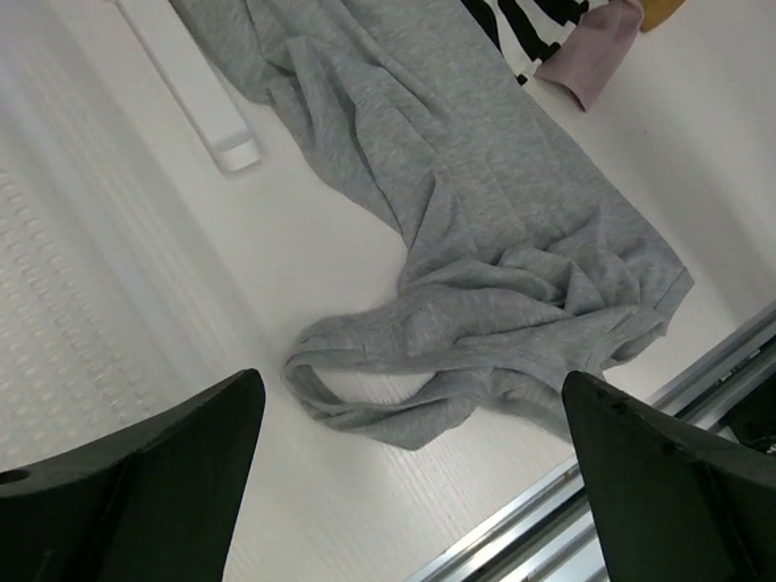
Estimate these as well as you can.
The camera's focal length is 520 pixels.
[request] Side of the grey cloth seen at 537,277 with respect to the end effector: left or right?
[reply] right
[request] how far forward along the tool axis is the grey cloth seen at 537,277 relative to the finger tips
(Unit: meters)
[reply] 0.188
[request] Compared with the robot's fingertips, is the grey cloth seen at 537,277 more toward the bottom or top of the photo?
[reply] top
